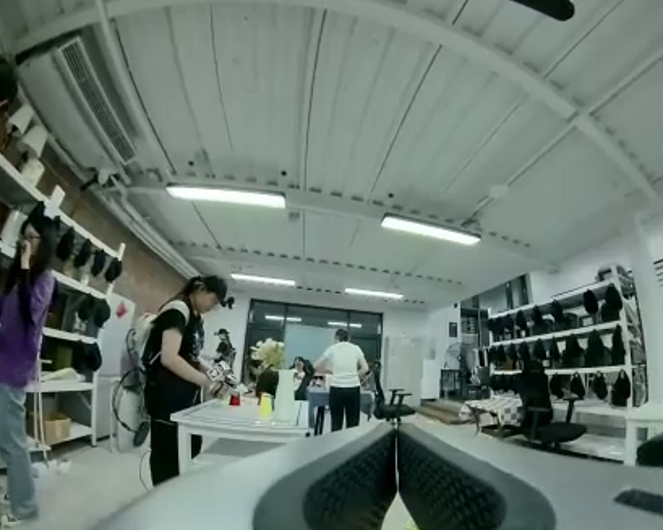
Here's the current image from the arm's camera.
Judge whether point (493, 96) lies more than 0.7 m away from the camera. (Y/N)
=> Y
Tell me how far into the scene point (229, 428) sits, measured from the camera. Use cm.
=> Roughly 90.5 cm.
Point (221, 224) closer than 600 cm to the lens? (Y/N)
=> Y
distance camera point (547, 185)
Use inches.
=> 78.6 in from the camera.
